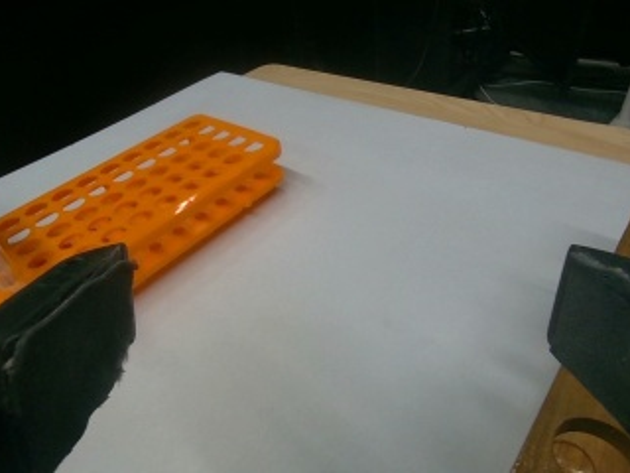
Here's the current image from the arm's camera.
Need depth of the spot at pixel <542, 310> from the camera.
Depth: 0.259 meters.

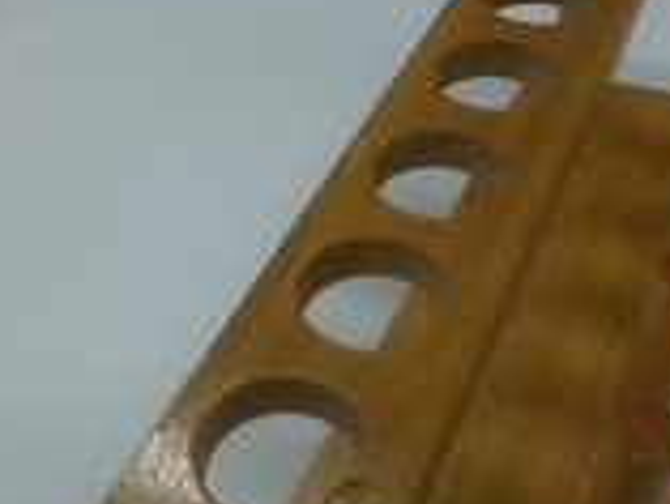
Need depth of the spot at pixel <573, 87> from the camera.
Depth: 0.177 meters.

